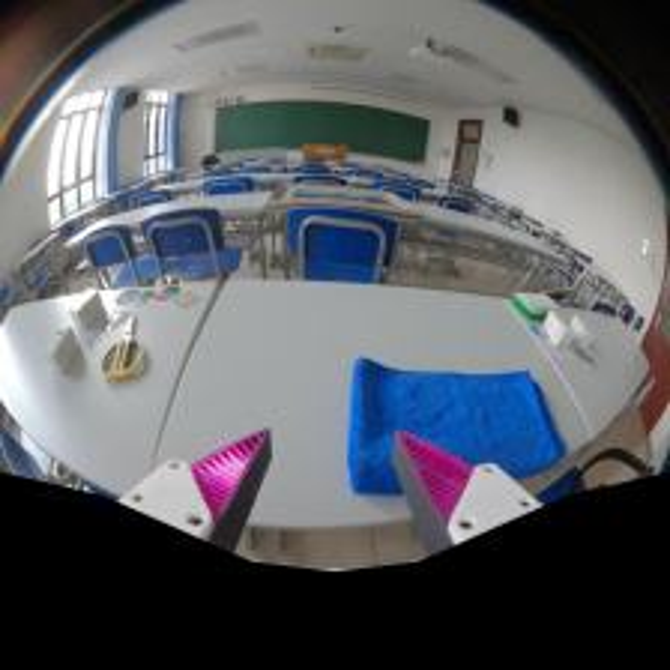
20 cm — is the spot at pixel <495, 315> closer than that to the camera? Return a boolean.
false
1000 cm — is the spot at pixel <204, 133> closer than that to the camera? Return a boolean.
true
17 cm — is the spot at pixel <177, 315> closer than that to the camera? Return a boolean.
false
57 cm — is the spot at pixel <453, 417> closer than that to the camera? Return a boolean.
true
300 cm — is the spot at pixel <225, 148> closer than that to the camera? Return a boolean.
false
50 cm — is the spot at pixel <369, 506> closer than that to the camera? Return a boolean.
true
